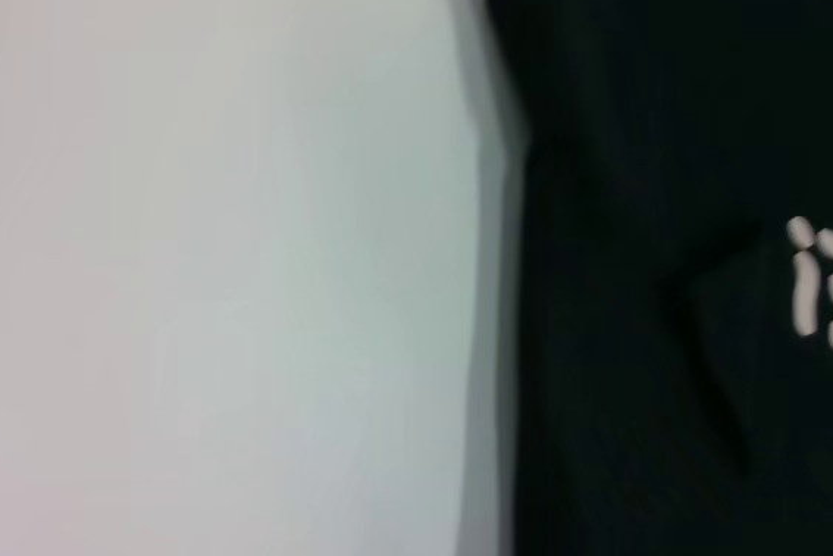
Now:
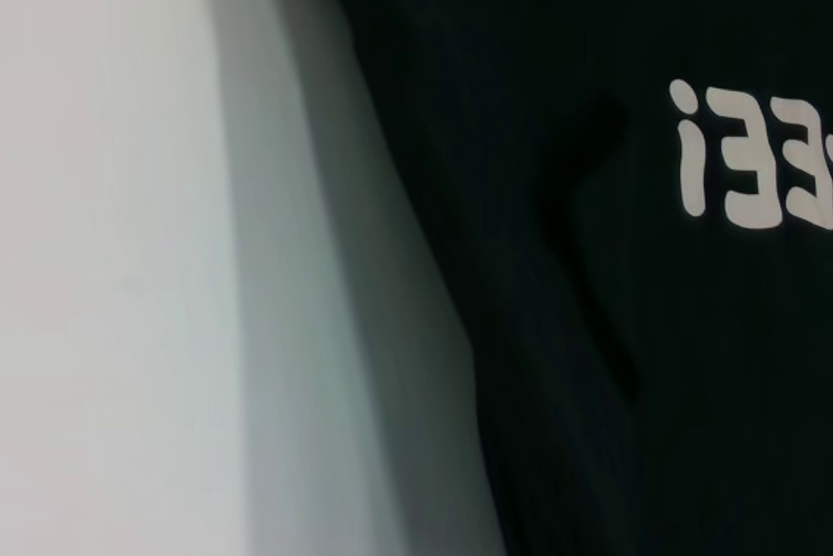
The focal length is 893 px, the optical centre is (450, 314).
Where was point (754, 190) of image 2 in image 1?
out of view
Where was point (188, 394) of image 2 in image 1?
[398, 392]
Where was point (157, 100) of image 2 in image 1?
[406, 154]
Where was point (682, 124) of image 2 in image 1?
[800, 254]
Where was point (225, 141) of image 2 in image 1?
[449, 195]
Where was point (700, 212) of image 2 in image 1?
[808, 333]
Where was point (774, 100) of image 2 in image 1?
out of view
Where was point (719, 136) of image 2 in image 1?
[829, 271]
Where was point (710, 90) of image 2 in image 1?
[825, 230]
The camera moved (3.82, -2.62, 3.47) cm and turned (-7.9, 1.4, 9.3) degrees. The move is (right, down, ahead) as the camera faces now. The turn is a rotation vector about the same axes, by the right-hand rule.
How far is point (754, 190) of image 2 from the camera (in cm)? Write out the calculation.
Same point in image 1: out of view, so can't triangulate
Depth by eye ≈ 32.7 cm
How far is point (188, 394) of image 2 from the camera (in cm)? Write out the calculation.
Same point in image 1: (398, 392)
Lens distortion: small
Corrected for the turn = (398, 392) rotated by (7.9, -1.4, -9.3) degrees = (380, 278)
Disparity in x = 380 − 188 = 192 px
Pixels from centre = 380 − 450 = -70 px
Depth = (focal length × move right − pixels from centre × move ahead) / disparity = (893 × 3.82 − (-70) × 3.47) / 192 = (3411.26 − (-242.9)) / 192 = 3654.16 / 192 = 19.0 cm
